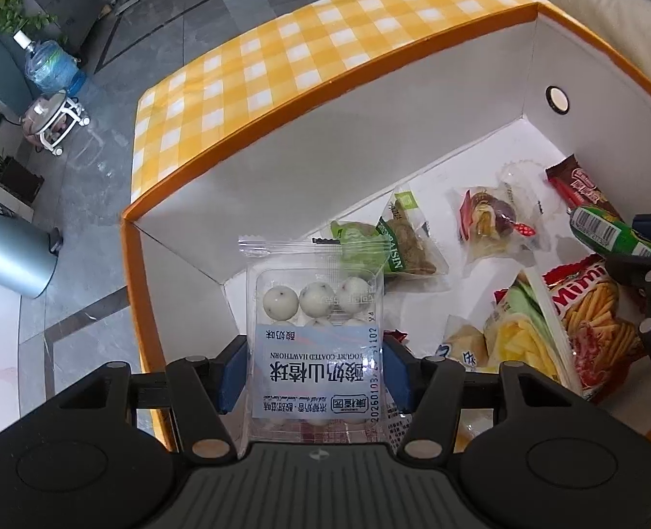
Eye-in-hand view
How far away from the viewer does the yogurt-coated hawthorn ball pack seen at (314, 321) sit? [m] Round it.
Around 0.14 meters.

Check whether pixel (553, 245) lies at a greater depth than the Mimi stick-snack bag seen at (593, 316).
Yes.

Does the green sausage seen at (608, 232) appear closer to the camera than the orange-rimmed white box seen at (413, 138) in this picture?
Yes.

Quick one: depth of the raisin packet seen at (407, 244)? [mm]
That's 210 millimeters.

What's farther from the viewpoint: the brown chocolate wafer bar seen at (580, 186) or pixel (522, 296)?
The brown chocolate wafer bar seen at (580, 186), by depth.

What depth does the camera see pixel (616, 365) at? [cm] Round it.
The camera is 14 centimeters from pixel (616, 365).

